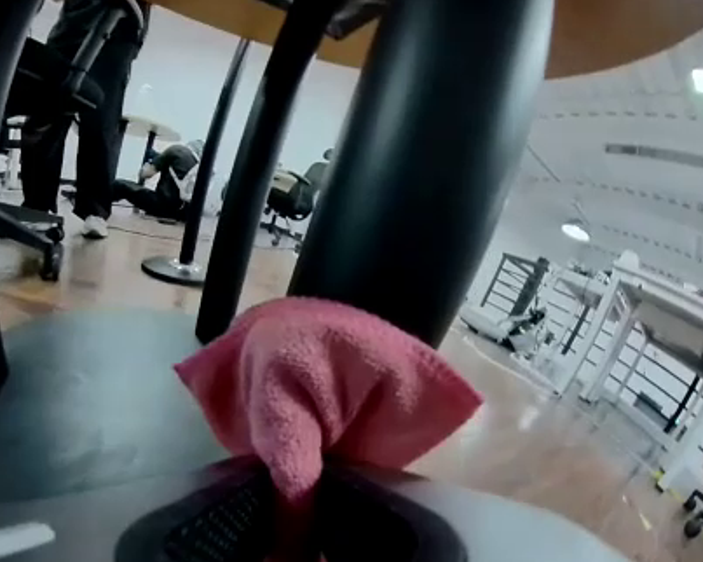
<question>Let me know the depth of the pink cloth at pixel (327,386). Use inches.</question>
<answer>It's about 3.4 inches away.</answer>
<question>Please report the distance between the lens and point (68,393). Use inches.</question>
<answer>About 7.6 inches.</answer>
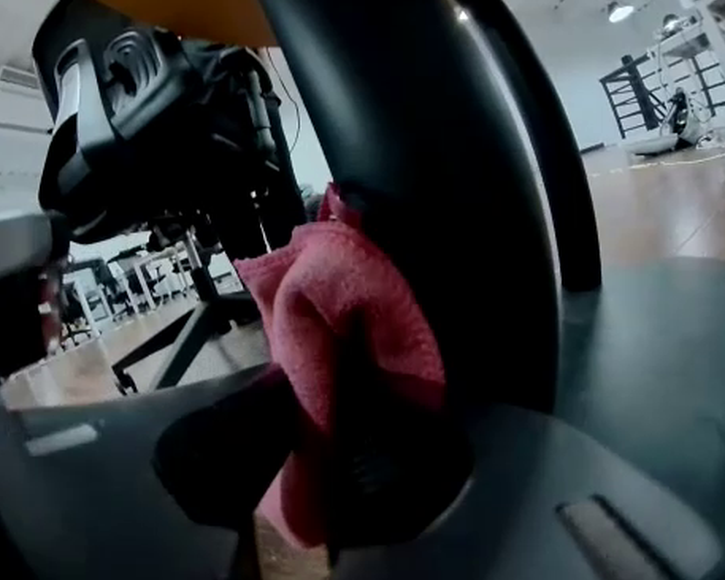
<question>Let me know the depth of point (313,205). Use inches.</question>
<answer>It's about 77.9 inches away.</answer>
<question>Please report the distance between the lens and the leg at pixel (441,167). Use inches.</question>
<answer>About 2.8 inches.</answer>
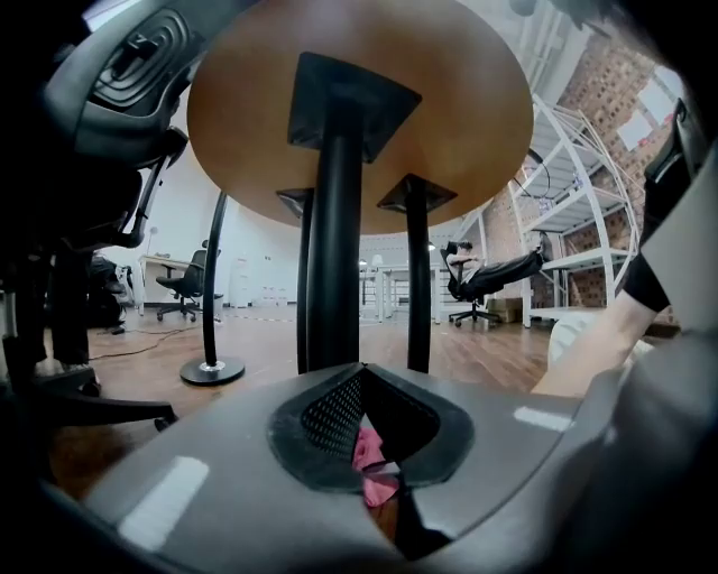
<question>Let me know the depth of point (358,404). Use inches.</question>
<answer>It's about 3.7 inches away.</answer>
<question>Please report the distance between the lens and point (247,312). Use inches.</question>
<answer>About 107.0 inches.</answer>
